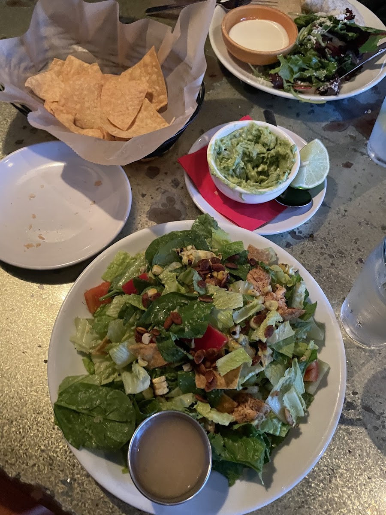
- Which one's nearer, the terracotta bowl @ (257, 15) or the metal dressing cup @ (172, 458)?
- The metal dressing cup
- If I'm looking through this camera, how far away is the red paper napkin @ (223, 201)?
- 54.3 cm
- In the actual world, the white bowl of guacamole @ (252, 161) is how far from the terracotta bowl @ (257, 15)?
- 26.1 cm
- What's the straight distance from the white saucer @ (279, 220) over to the metal dressing cup @ (172, 458)?
- 27.4 cm
- Please report the distance between the lens and the metal spoon @ (290, 192).
- 54.2 cm
- What's the 3D distance the red paper napkin @ (223, 201) to the metal spoon @ (290, 192)?
- 7.4 cm
